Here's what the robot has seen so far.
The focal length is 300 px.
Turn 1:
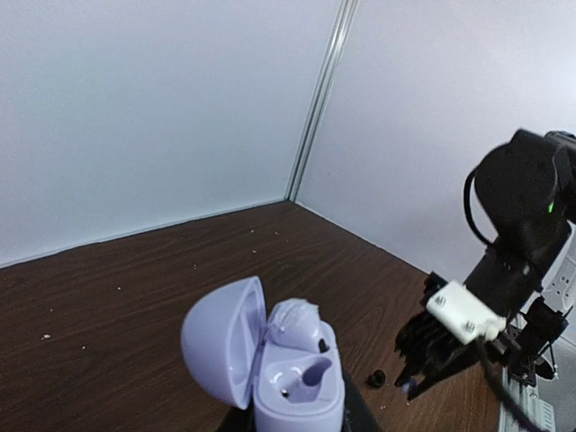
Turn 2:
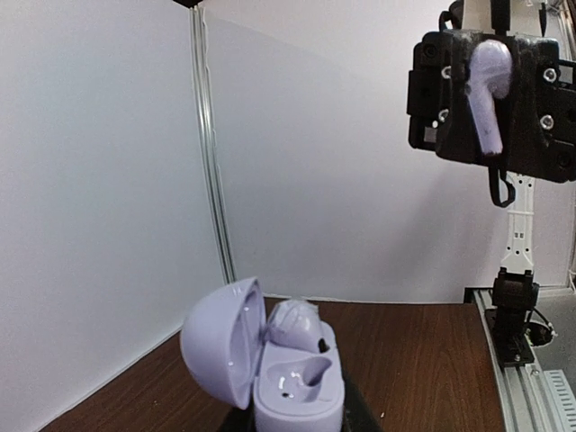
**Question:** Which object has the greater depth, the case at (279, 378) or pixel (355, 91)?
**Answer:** pixel (355, 91)

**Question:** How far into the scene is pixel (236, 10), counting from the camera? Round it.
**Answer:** 30 inches

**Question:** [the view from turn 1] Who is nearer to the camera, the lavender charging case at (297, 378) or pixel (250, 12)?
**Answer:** the lavender charging case at (297, 378)

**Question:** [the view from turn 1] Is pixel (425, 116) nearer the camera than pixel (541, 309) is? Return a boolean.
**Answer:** false

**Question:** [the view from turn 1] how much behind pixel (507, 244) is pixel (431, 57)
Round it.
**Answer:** 19 inches

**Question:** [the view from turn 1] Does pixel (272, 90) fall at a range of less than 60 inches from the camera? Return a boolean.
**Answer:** true

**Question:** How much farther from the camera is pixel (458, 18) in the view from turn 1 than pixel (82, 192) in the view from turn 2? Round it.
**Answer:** 4 inches

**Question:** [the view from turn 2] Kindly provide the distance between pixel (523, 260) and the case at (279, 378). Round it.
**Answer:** 21 inches

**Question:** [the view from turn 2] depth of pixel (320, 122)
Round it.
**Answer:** 29 inches

